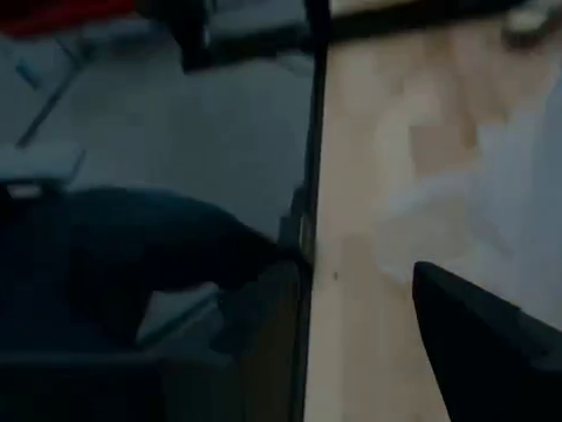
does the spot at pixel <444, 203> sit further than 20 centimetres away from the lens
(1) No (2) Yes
2
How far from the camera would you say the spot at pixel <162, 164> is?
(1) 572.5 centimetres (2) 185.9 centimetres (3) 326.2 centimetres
2
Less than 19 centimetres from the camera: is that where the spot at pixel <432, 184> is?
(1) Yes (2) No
2
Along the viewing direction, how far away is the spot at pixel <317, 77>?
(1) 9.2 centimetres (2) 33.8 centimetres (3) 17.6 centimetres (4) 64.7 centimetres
4
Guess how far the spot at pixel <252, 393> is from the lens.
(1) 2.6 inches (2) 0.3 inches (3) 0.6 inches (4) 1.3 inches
1
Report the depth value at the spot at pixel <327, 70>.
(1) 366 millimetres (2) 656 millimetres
2
